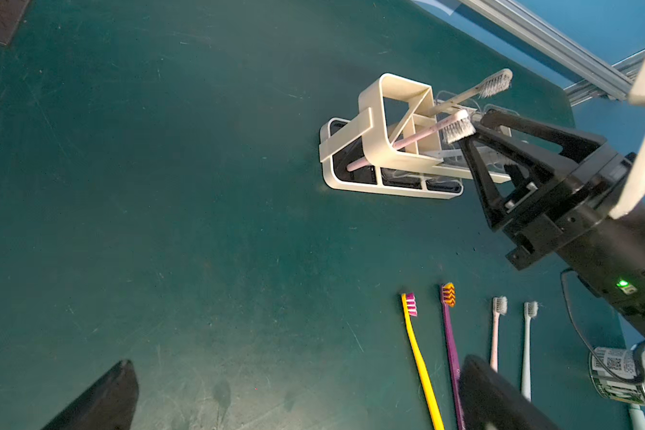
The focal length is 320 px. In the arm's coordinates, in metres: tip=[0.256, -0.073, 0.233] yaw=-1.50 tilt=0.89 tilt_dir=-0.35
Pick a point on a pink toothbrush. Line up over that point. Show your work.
Pink toothbrush: at (406, 139)
Where the gripper would land: (184, 320)
Error right in the picture ~ 0.151 m
Error up in the picture ~ 0.137 m
Picture right, in the arm's axes = (cos(yaw), sin(yaw)) = (cos(-1.50), sin(-1.50)) = (0.071, -0.997)
Picture up, in the arm's axes = (-sin(yaw), cos(yaw)) = (0.997, 0.071)
Move = error right * picture right + error up * picture up = 0.151 * (0.071, -0.997) + 0.137 * (0.997, 0.071) = (0.147, -0.141) m
Goal = tip + move = (0.256, -0.073) + (0.147, -0.141) = (0.403, -0.214) m
Distance to move = sqrt(0.147**2 + (-0.141)**2) = 0.204 m
Lined up already (within 0.02 m)? 0.204 >= 0.02, so no
